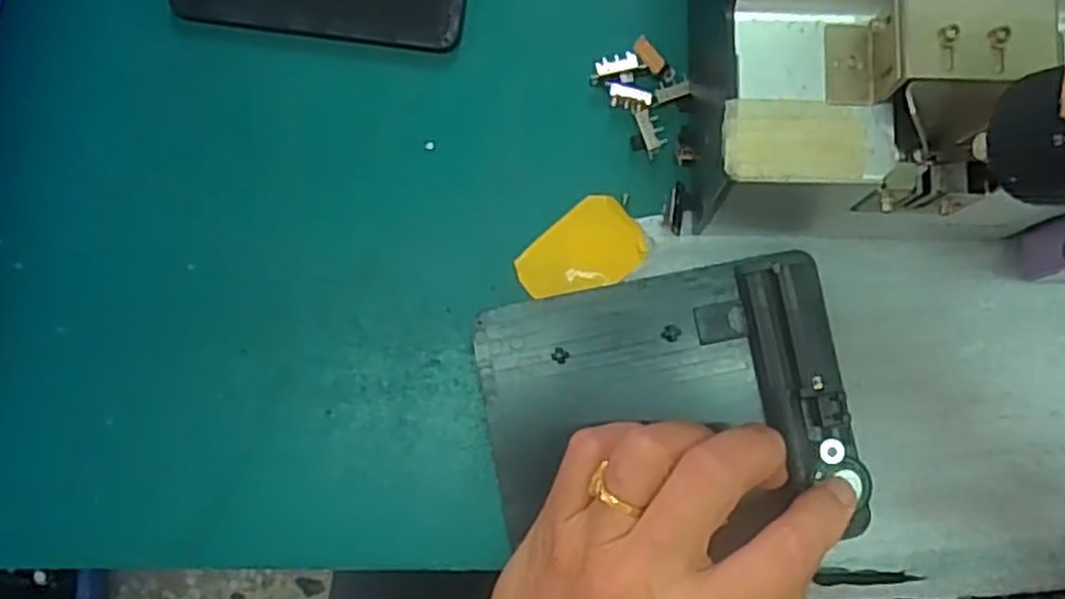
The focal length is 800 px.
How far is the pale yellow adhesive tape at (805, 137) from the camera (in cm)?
23.8
